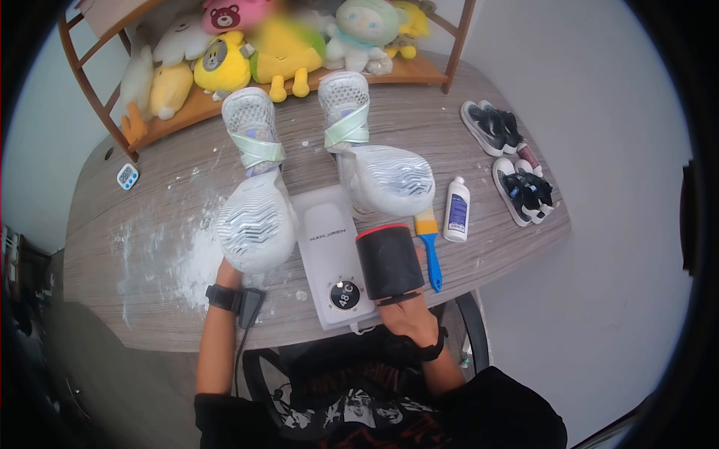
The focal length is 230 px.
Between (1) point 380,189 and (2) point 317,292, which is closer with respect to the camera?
(1) point 380,189

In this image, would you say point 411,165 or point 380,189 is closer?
point 380,189

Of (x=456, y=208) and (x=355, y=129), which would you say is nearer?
(x=355, y=129)

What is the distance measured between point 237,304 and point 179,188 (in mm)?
329

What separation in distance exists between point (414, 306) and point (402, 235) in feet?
0.392

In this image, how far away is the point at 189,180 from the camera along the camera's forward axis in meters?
0.448

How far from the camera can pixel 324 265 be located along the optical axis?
0.324m

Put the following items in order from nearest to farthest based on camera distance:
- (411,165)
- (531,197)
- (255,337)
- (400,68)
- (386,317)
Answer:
(411,165) → (386,317) → (255,337) → (531,197) → (400,68)

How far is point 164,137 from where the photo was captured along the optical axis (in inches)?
19.33

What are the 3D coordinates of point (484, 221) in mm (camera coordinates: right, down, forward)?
(300, 7, 444)

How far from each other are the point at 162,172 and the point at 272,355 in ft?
1.914

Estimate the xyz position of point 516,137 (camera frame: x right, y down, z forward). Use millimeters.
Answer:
(472, -227, 487)

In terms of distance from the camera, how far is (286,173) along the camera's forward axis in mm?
462

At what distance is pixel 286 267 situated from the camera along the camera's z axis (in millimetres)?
390

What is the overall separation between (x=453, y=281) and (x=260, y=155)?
399 mm

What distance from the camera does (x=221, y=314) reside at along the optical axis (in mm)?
310

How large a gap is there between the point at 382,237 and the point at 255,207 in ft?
0.393

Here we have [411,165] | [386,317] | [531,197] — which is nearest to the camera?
[411,165]

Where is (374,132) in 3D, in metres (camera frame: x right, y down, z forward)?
(0.062, -0.202, 0.514)

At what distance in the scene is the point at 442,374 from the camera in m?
0.314

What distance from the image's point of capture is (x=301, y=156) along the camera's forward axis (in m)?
0.475

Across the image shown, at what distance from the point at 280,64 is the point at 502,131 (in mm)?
585

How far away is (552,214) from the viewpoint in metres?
0.469
